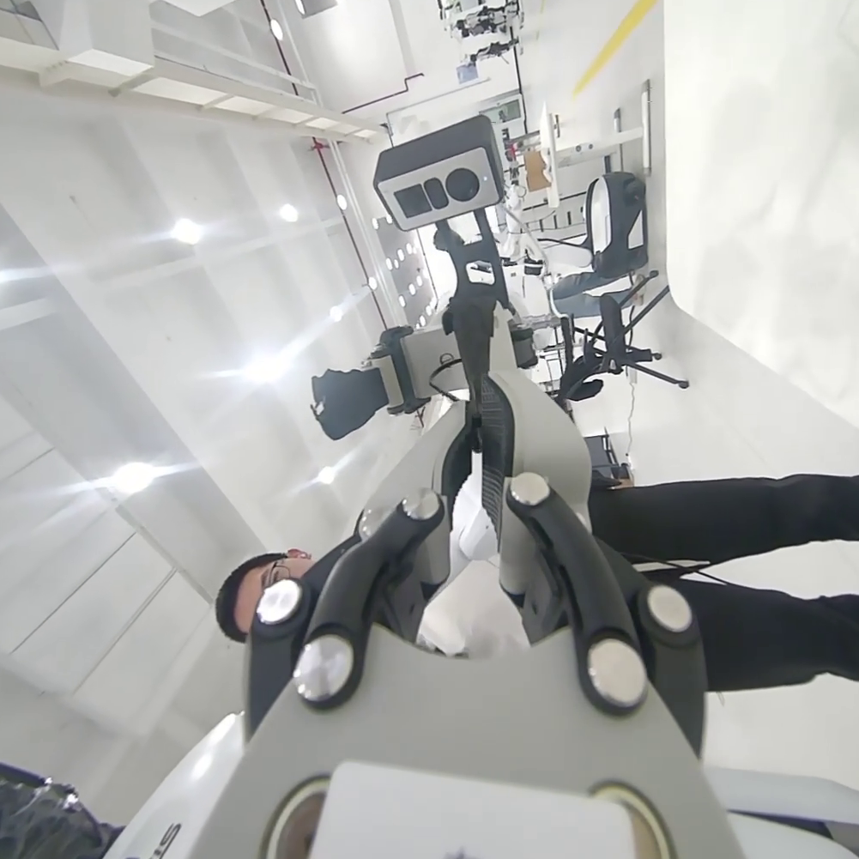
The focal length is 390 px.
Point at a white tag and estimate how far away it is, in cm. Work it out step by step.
Pixel: (390, 822)
Edges: (321, 821), (629, 821)
Size in pixels = 629 - 321 = 308 px
True size ≈ 3.6 cm
Distance from the camera = focal length * true size / size in pixels = 390 * 3.6 / 308 = 4.6 cm
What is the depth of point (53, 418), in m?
3.649
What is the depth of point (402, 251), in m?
7.141
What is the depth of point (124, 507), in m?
4.016
